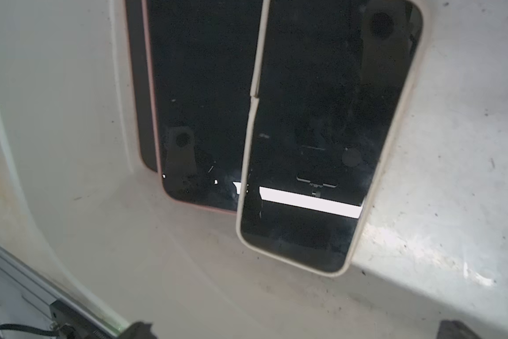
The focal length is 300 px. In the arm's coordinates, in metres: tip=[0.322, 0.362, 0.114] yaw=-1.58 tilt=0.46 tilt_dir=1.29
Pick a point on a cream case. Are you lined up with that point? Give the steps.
Cream case: at (329, 117)
Going straight down, the gripper lands at: (367, 196)
Error right in the picture ≈ -0.022 m
Error up in the picture ≈ 0.042 m
Picture right, in the arm's axes = (cos(yaw), sin(yaw)) = (cos(-1.58), sin(-1.58)) = (-0.009, -1.000)
Picture up, in the arm's axes = (-sin(yaw), cos(yaw)) = (1.000, -0.009)
Move = error right × picture right + error up × picture up = -0.022 × (-0.009, -1.000) + 0.042 × (1.000, -0.009) = (0.042, 0.022) m
New position = tip + move = (0.322, 0.362) + (0.042, 0.022) = (0.364, 0.384) m
Distance to move = √(0.042² + 0.022²) = 0.047 m
Lined up (within 0.02 m)? 0.047 ≥ 0.02, so no
